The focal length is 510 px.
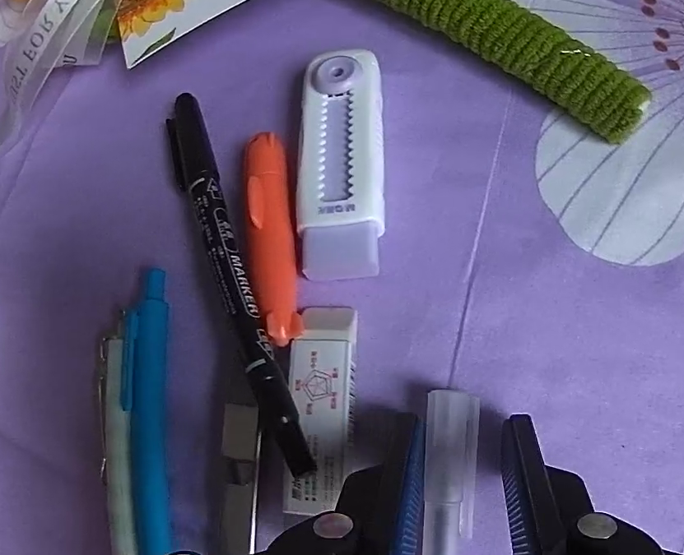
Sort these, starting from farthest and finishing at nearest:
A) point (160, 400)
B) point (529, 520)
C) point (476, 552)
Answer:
point (160, 400) > point (476, 552) > point (529, 520)

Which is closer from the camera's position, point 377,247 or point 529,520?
point 529,520

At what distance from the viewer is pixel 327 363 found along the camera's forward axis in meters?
0.12

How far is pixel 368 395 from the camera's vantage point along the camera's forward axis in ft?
0.43

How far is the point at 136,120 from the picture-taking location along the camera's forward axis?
18.2cm

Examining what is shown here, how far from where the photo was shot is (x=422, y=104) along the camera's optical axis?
15.8 centimetres

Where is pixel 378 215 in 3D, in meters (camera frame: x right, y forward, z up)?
(0.009, 0.134, 0.016)

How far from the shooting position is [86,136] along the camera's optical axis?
186mm

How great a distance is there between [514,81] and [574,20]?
1.74 inches

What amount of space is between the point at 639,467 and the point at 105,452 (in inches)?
5.87

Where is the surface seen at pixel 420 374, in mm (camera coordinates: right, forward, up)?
(20, 129, -25)

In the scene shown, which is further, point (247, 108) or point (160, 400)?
point (247, 108)

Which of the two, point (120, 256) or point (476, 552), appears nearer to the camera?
point (476, 552)

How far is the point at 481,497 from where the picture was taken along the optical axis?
11.5cm

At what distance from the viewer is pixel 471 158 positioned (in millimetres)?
148

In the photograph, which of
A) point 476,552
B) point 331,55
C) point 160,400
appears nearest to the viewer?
point 476,552

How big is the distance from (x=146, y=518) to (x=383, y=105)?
0.14 meters

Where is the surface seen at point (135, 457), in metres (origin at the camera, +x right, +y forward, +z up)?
(-0.060, 0.128, -0.048)

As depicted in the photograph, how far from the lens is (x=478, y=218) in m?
0.14

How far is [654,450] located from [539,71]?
0.383 feet

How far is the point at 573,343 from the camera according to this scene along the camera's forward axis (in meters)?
0.12

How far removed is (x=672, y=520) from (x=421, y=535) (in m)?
0.07

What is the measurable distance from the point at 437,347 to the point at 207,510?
0.08 metres
